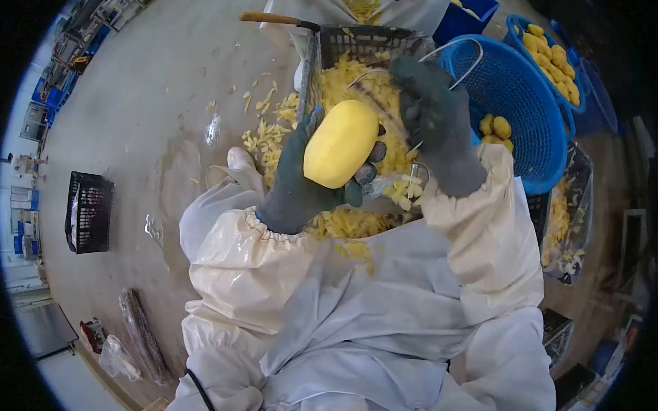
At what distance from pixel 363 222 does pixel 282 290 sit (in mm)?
466

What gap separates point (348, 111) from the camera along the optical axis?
205 mm

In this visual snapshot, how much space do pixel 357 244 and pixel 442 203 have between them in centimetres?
37.3

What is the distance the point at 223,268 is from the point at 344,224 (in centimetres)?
50.1

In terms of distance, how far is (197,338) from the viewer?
8.14 inches

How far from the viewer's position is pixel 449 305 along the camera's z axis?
297 mm

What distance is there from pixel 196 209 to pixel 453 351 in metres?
0.531

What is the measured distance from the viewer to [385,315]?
33.5cm

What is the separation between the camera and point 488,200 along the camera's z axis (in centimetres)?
16.2

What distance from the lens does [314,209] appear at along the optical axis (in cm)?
25.4

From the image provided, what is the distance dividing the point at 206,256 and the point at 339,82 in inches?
24.70

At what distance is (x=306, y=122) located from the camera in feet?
0.728

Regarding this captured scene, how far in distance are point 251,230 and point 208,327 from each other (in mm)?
144

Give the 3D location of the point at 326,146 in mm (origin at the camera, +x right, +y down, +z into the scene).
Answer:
(-3, -57, 207)

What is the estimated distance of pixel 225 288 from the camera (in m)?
0.232

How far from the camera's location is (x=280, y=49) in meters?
0.777

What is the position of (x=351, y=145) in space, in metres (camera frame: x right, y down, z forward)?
(0.022, -0.058, 0.206)

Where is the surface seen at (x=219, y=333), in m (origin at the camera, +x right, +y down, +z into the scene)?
(-0.138, 0.161, 0.216)
